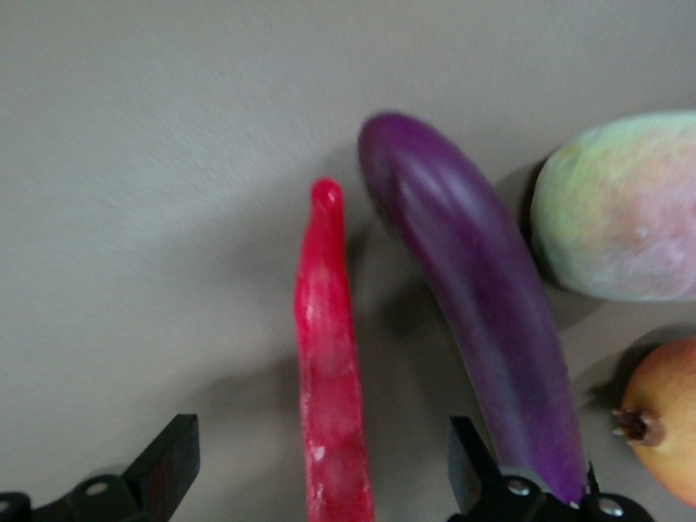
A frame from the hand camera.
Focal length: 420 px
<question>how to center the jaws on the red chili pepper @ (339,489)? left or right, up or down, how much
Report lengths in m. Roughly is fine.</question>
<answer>right by 0.01 / down by 0.03</answer>
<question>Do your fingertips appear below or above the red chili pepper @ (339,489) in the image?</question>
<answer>above</answer>
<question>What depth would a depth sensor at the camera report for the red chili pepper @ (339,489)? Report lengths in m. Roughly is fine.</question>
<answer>0.17</answer>
